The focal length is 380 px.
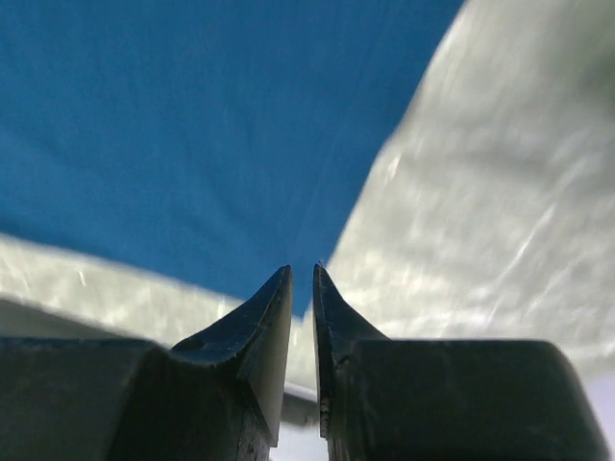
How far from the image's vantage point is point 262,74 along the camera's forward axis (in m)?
0.170

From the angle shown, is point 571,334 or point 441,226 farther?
point 571,334

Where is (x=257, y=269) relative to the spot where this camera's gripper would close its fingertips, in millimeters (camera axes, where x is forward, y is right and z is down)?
(118, -36, 10)

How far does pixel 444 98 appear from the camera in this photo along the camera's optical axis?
0.168 m

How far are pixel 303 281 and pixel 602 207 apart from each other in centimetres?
18.4

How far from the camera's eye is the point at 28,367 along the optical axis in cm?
3.2

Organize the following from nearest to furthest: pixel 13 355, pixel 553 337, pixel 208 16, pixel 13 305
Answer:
pixel 13 355 → pixel 208 16 → pixel 553 337 → pixel 13 305

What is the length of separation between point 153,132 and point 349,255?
137 millimetres

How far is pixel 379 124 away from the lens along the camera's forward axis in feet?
0.592

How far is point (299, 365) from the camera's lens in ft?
1.190

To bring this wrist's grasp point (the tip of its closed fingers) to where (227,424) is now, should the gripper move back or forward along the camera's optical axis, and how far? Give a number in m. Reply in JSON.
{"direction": "back", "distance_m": 0.090}

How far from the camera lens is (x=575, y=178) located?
188 millimetres

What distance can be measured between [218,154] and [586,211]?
201 mm

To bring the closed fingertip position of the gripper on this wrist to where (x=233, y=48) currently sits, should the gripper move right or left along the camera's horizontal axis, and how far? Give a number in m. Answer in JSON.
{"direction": "left", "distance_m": 0.031}

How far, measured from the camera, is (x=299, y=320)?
308 millimetres

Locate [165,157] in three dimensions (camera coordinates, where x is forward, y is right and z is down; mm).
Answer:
(209, -83, -39)

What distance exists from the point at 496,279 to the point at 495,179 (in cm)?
8.3

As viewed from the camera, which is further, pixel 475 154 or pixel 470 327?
pixel 470 327

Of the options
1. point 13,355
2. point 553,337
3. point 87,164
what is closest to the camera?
point 13,355

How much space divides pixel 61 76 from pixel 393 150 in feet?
0.547

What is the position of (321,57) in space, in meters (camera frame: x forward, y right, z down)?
(0.162, 0.003, -0.074)

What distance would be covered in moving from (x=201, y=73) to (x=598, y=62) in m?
0.168

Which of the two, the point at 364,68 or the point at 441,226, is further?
the point at 441,226

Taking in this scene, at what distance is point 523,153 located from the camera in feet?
0.598

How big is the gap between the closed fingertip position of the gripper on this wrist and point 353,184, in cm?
7.6

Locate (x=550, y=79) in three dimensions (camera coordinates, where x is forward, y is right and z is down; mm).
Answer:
(157, 99, -63)

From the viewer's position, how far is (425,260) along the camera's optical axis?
242mm
